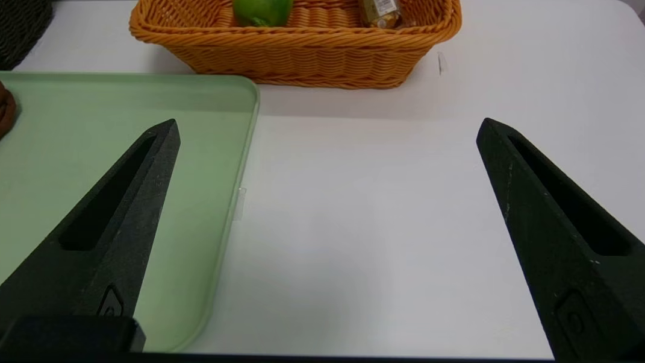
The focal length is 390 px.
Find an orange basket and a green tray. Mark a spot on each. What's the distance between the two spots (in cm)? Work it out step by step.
Orange basket: at (318, 53), depth: about 35.0 cm
Green tray: at (88, 111), depth: about 41.5 cm
Offset in the image plane: about 24.4 cm
Depth offset = 41.5 - 35.0 = 6.5 cm
Total distance = sqrt(offset in the image plane^2 + depth offset^2) = sqrt(24.4^2 + 6.5^2) = 25.3 cm
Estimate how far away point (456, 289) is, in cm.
27.1
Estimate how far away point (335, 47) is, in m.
0.33
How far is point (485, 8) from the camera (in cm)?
47.6
